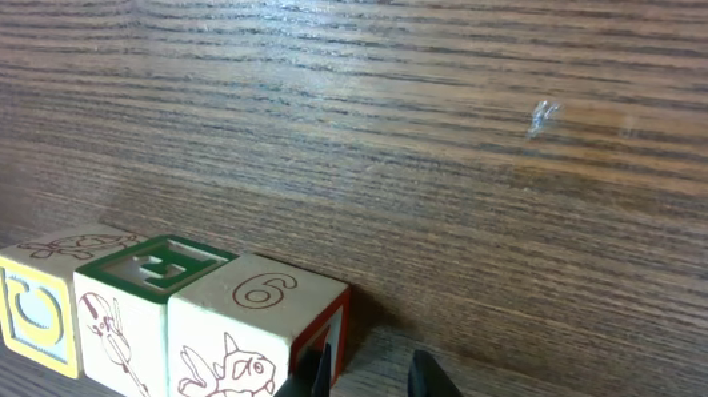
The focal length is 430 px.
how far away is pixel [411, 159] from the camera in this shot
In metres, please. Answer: 0.094 metres.
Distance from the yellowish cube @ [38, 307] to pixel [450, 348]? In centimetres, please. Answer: 10.4 centimetres.
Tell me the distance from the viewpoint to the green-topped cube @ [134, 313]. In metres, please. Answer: 0.097 metres.
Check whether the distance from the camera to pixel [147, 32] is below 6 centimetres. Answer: Nope.
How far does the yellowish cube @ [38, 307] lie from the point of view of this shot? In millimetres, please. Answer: 112 millimetres.
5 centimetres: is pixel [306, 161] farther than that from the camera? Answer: Yep.
